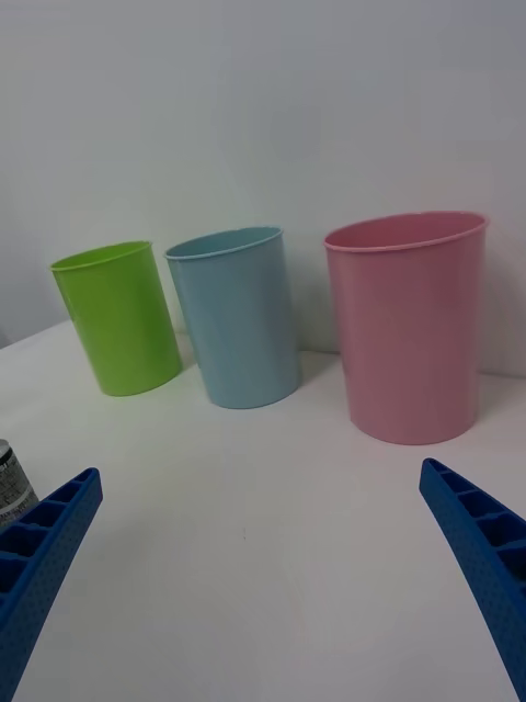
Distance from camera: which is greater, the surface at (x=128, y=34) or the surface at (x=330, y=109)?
the surface at (x=128, y=34)
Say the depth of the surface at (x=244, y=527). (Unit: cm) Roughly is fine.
41cm
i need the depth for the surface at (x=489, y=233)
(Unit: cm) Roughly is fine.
51cm
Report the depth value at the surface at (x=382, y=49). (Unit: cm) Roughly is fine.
49cm
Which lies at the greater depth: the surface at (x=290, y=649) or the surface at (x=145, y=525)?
the surface at (x=145, y=525)
